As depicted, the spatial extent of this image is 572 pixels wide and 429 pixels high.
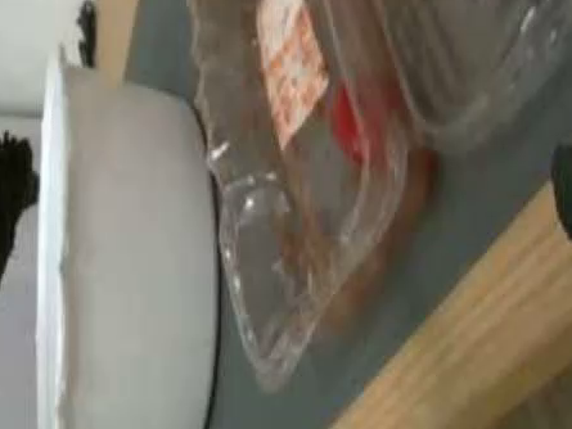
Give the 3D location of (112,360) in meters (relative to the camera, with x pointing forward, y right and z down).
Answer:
(0.332, -0.093, 0.058)

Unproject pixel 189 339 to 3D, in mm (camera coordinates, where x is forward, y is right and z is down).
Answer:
(357, -56, 53)

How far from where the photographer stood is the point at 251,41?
300mm

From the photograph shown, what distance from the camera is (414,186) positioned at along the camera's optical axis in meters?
0.204

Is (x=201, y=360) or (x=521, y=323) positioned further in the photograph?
(x=201, y=360)

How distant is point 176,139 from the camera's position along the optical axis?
383 millimetres

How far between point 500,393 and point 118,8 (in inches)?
25.38

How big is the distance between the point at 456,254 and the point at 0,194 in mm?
128

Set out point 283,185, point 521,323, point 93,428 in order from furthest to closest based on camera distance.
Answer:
point 93,428, point 283,185, point 521,323

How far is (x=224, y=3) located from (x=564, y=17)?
19.2 cm

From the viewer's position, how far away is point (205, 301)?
0.361m

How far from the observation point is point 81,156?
33.3 cm

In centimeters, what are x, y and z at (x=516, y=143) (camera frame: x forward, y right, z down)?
(16.5, 5.9, -1.4)

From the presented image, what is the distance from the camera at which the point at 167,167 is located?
1.207 feet

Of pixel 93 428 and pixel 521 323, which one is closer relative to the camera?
pixel 521 323

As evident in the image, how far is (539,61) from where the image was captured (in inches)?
6.15

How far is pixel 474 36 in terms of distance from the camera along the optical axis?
0.579ft

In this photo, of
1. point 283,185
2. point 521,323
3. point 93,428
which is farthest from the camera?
point 93,428

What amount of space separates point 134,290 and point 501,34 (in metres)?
0.228

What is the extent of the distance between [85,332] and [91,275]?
22 millimetres

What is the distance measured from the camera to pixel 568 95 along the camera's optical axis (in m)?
0.149

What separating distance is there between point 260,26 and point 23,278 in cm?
109.4
